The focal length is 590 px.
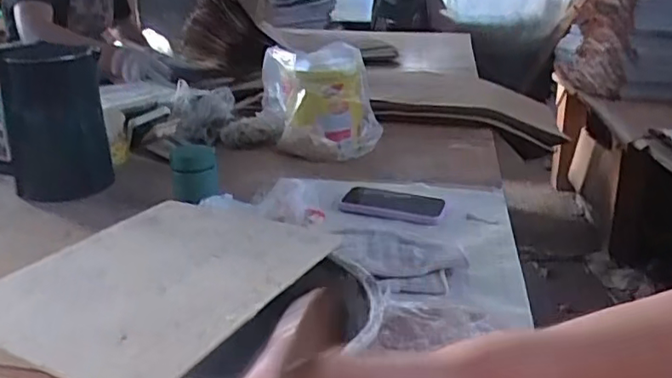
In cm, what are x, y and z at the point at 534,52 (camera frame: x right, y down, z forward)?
(90.0, -61.9, 266.2)

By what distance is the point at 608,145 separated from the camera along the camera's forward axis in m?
2.102

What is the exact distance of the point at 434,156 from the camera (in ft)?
3.748

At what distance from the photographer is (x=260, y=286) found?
1.685 ft

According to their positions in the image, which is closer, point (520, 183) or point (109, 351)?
point (109, 351)

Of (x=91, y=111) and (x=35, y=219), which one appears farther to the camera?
(x=91, y=111)

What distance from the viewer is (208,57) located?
2.483 m

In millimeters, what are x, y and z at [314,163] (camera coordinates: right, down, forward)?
(-41, -49, 1105)

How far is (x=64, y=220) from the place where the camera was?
86.3cm

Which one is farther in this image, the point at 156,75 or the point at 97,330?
the point at 156,75

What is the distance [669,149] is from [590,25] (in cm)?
85.4

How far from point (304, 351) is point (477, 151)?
97.3 cm

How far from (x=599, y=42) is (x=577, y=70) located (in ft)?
0.454

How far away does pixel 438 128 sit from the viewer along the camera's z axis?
128.6 cm

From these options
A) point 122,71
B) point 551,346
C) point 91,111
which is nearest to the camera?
point 551,346

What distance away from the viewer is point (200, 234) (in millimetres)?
617

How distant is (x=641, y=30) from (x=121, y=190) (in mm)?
1618

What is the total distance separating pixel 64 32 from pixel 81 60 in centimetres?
87.1

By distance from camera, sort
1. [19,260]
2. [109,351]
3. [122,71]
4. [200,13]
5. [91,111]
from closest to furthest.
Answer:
[109,351] < [19,260] < [91,111] < [122,71] < [200,13]

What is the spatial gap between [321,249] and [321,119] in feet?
1.658

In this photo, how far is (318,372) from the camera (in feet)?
0.726

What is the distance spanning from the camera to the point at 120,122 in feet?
3.563

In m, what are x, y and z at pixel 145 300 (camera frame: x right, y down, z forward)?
(-0.160, 0.094, 0.495)
